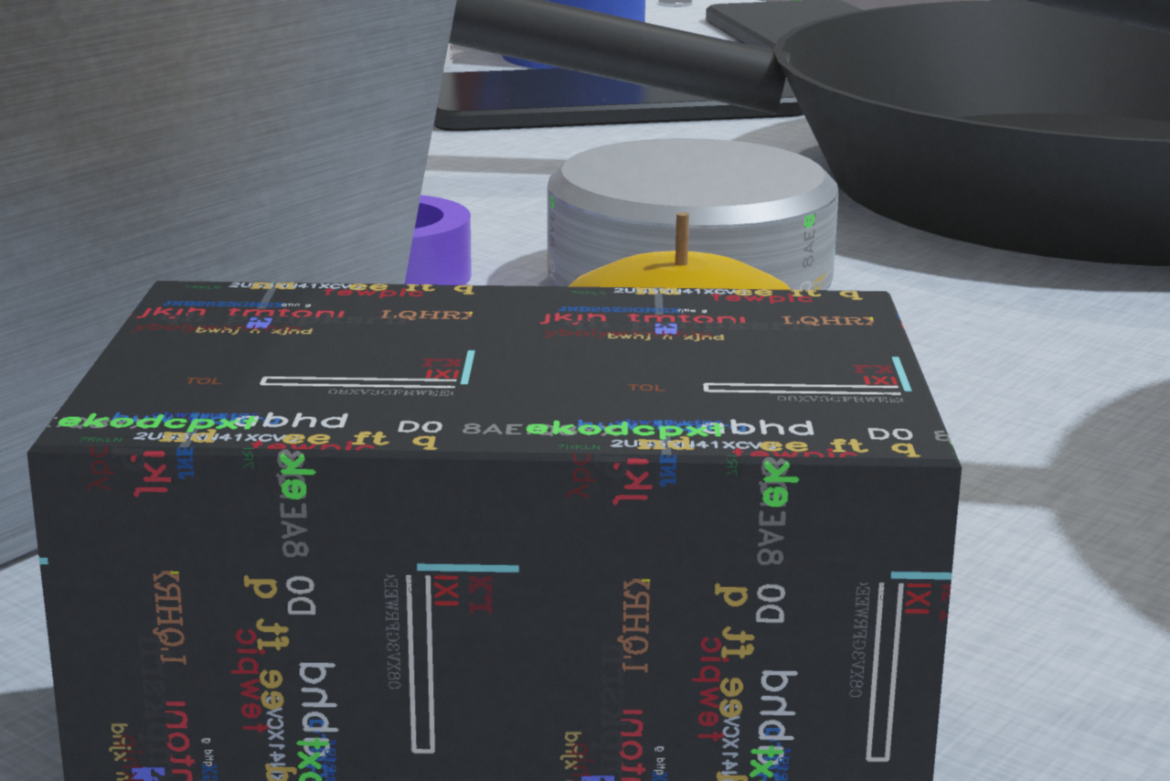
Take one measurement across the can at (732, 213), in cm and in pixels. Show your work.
Physical span ≈ 8.3 cm
Edges: (547, 210), (837, 215)
Apparent span = sqrt((837 - 547)^2 + (215 - 210)^2) = 290 px
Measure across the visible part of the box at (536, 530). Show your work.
Physical span ≈ 12.5 cm
Edges: (36, 530), (955, 530)
Apparent span = 955 - 36 = 919 px
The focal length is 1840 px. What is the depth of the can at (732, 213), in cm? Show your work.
Distance from the camera = focal length * physical span / apparent span = 1840 * 8.3 / 290 = 52.7 cm
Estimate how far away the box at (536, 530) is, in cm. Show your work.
Distance from the camera = focal length * physical span / apparent span = 1840 * 12.5 / 919 = 25.0 cm
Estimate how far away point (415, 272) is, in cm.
53.2
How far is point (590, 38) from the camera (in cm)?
64.7
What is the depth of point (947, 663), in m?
0.344
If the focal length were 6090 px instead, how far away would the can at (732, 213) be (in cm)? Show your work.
Distance from the camera = focal length * physical span / apparent span = 6090 * 8.3 / 290 = 174.3 cm
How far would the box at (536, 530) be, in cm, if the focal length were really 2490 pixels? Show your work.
Distance from the camera = focal length * physical span / apparent span = 2490 * 12.5 / 919 = 33.9 cm
